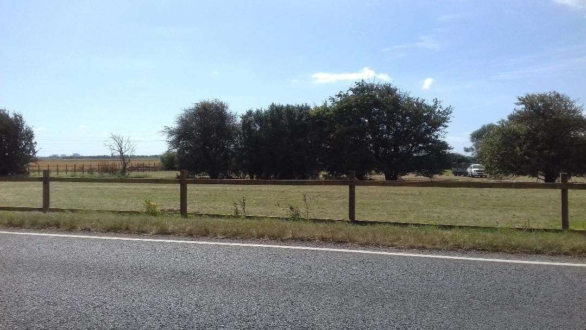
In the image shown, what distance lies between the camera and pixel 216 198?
19.6 m

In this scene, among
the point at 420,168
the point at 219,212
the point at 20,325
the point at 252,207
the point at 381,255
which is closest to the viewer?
the point at 20,325

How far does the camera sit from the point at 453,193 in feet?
73.6

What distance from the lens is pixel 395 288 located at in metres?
5.20

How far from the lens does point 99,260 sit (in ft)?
21.5

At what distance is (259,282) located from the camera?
215 inches

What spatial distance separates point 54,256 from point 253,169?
4263cm

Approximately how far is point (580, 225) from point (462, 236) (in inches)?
199

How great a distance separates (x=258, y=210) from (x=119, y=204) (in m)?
5.36

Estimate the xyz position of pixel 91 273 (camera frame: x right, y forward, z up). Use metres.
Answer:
(-2.66, 5.86, -1.43)

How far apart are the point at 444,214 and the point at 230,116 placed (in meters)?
40.8

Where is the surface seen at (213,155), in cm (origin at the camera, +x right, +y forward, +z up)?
(-898, 5022, 111)

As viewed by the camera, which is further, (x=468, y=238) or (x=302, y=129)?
(x=302, y=129)

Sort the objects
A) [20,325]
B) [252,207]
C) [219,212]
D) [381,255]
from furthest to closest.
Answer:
[252,207]
[219,212]
[381,255]
[20,325]

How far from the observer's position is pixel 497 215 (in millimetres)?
14172

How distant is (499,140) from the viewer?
43.2m

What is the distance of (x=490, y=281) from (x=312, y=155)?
42.7m

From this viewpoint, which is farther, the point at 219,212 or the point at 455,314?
the point at 219,212

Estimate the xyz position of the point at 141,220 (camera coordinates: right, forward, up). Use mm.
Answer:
(-3388, 9914, -1251)

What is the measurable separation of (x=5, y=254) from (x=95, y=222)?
2.90 m

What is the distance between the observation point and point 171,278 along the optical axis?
18.5 feet

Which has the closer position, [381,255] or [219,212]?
[381,255]

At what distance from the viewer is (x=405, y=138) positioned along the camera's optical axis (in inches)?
1849
